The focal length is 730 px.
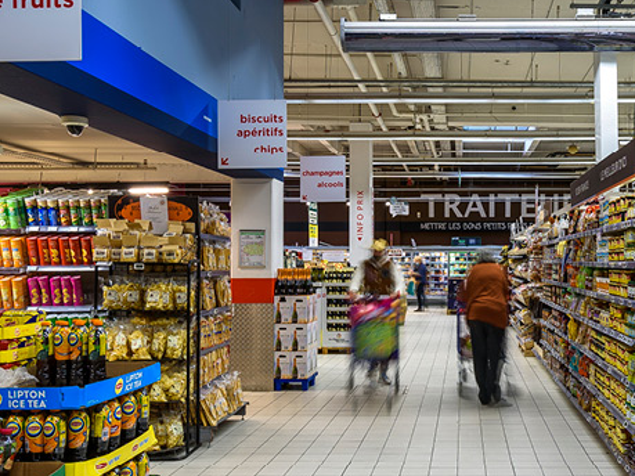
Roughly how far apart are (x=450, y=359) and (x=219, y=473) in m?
7.37

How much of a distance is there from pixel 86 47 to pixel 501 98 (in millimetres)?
8273

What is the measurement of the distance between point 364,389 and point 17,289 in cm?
416

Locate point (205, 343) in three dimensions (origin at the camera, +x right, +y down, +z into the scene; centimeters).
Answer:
(-99, 98, 709)

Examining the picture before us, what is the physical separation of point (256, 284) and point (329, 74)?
20.1ft

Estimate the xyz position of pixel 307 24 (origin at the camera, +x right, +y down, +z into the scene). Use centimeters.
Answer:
(-11, -337, 1178)

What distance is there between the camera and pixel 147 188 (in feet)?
40.9

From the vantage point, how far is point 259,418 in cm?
809

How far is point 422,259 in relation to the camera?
2726cm

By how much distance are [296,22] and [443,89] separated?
117 inches

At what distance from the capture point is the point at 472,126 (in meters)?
14.8

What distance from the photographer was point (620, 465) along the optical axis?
5643 millimetres

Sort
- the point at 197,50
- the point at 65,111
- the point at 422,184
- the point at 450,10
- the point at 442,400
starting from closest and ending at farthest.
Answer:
the point at 65,111, the point at 197,50, the point at 442,400, the point at 450,10, the point at 422,184

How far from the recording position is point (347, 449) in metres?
6.62

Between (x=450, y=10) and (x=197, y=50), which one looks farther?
(x=450, y=10)

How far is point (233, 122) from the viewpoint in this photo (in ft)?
25.1

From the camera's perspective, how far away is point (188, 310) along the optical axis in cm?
662

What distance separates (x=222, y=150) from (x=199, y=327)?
6.14ft

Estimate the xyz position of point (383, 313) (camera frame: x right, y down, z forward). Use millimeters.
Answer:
(791, 877, 8549)

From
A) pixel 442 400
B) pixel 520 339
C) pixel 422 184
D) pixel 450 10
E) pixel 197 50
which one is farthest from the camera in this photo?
pixel 422 184

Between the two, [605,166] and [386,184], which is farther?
[386,184]

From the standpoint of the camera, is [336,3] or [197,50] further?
[336,3]

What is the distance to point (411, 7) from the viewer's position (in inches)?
416
